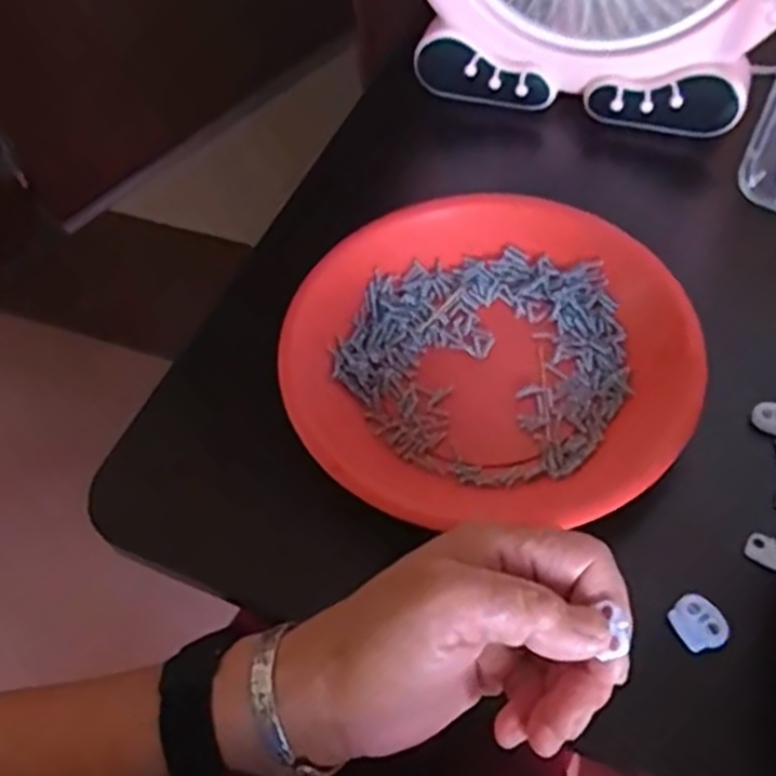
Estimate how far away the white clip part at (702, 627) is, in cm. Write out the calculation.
Edges: (680, 597), (720, 648)
True size ≈ 2.6 cm
Apparent size = sqrt((720 - 680)^2 + (648 - 597)^2) = 65 px
Focal length ≈ 810 px
Depth = focal length * true size / apparent size = 810 * 2.6 / 65 = 32.4 cm
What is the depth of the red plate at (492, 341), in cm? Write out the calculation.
Edges: (277, 362), (708, 362)
True size ≈ 21.4 cm
Apparent size = 708 - 277 = 431 px
Depth = focal length * true size / apparent size = 810 * 21.4 / 431 = 40.2 cm
